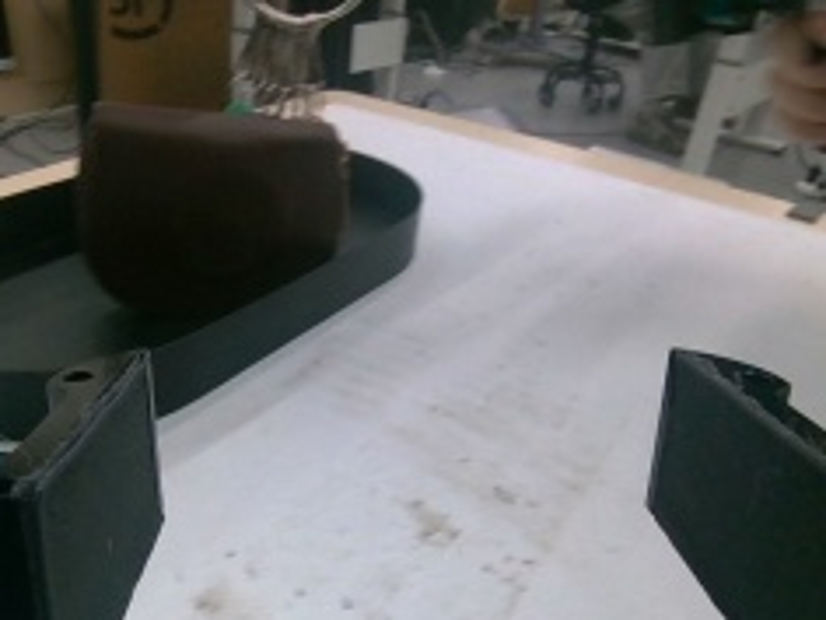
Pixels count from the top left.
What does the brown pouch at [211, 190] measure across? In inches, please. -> Close to 4.3 inches.
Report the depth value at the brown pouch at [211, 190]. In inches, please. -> The brown pouch at [211, 190] sits about 11.9 inches away.
